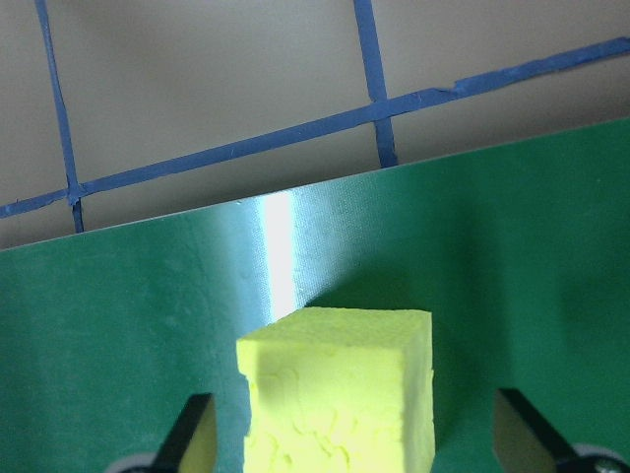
Query: For this image, determine the depth of the spot at pixel [611, 90]. Measure in centimeters. Round it. Return JSON.
Result: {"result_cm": 22}
Query: I want to know how far the spot at pixel [611, 90] is from the spot at pixel [506, 32]. Measure in centimeters. Round it. Return JSON.
Result: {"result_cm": 6}
Query: What's the as-the-crow-flies distance from the spot at pixel [1, 376] to the spot at pixel [268, 213]? Measure in centimeters. Round it. Return JSON.
Result: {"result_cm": 22}
